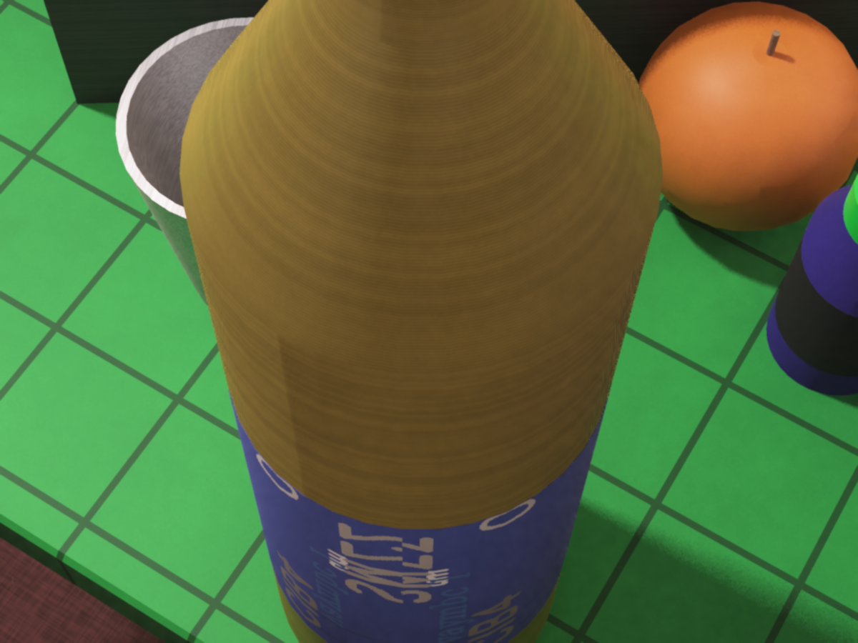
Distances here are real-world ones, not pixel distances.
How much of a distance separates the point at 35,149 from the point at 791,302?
0.890 ft

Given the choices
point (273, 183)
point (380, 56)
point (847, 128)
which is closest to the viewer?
point (380, 56)

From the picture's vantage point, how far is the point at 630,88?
0.278m

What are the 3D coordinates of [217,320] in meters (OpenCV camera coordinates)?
(-0.041, 0.000, 0.297)

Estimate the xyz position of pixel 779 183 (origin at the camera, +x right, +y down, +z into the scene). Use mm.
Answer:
(112, -44, 498)

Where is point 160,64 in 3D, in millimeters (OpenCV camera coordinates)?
(-82, -79, 476)

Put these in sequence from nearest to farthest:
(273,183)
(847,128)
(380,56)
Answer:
(380,56)
(273,183)
(847,128)

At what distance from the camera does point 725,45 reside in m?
0.499

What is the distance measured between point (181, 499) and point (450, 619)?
0.449 ft

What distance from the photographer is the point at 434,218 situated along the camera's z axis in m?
0.246

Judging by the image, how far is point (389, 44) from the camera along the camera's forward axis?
0.754 feet

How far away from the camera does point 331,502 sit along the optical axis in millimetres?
329

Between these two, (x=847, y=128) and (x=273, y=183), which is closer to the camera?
(x=273, y=183)

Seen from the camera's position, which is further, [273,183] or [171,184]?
[171,184]

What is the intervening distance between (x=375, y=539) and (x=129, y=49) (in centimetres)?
26.4

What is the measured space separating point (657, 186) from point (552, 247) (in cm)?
3.3

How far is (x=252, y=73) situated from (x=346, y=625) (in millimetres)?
196

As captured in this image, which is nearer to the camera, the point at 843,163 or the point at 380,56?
the point at 380,56

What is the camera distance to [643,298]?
1.755 ft

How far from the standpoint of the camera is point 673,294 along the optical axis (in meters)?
0.536

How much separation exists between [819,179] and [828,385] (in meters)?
0.068

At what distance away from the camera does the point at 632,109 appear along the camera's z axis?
27.3 cm

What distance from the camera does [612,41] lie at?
550 mm
